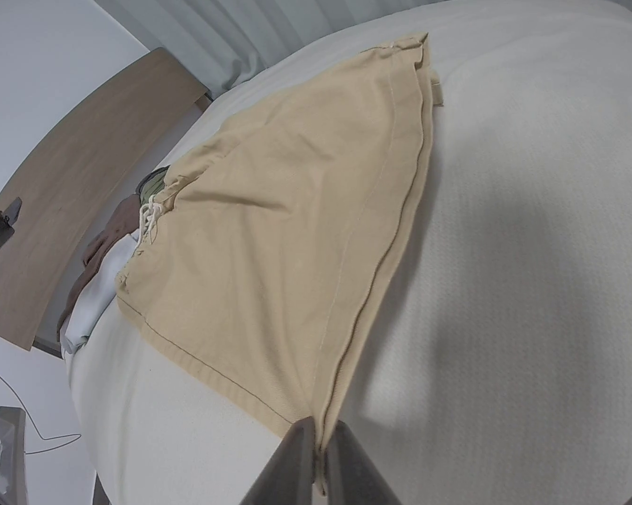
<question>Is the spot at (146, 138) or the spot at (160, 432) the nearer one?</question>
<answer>the spot at (160, 432)</answer>
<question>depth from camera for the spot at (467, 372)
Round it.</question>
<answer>0.07m</answer>
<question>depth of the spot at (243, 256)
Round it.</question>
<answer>0.16m</answer>
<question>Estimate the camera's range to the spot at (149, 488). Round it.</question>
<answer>0.11m</answer>
